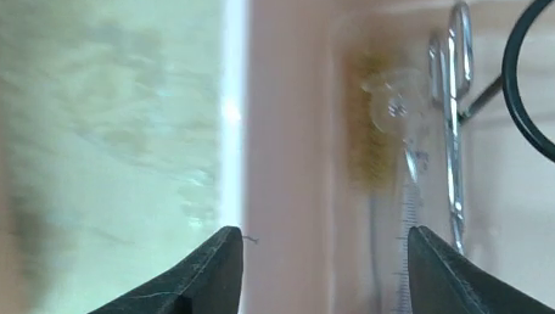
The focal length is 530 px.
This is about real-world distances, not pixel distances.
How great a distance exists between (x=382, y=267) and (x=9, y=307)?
0.28 meters

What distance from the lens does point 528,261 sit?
0.970 ft

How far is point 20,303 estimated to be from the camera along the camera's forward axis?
0.41 meters

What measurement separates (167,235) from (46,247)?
0.11 meters

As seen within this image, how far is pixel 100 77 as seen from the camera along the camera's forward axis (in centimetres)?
43.3

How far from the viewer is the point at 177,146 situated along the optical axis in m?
0.40

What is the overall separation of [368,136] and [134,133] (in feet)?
0.60

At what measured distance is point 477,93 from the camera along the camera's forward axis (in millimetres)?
319

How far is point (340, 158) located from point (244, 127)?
115 mm

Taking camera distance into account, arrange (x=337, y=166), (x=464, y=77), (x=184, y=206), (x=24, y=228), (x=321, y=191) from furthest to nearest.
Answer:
(x=24, y=228) > (x=184, y=206) > (x=337, y=166) > (x=321, y=191) > (x=464, y=77)

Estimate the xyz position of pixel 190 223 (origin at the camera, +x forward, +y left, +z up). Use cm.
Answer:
(38.3, 6.1, -4.8)

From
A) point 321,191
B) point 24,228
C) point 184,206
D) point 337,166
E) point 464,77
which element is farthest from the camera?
point 24,228

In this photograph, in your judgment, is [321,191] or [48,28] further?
[48,28]

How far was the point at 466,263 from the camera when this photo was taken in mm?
109

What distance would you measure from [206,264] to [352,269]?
8.56 inches

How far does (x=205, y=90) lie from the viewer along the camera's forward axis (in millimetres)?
397

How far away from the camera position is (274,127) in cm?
23.8

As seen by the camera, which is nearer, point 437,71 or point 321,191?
point 321,191

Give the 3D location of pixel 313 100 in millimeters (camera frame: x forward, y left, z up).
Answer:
(287, -20, 30)

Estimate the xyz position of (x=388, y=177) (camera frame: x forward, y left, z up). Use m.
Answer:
(0.327, -0.070, -0.013)

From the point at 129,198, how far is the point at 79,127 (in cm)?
7.6

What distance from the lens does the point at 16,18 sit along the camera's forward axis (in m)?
0.47

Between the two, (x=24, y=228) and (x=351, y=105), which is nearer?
(x=351, y=105)
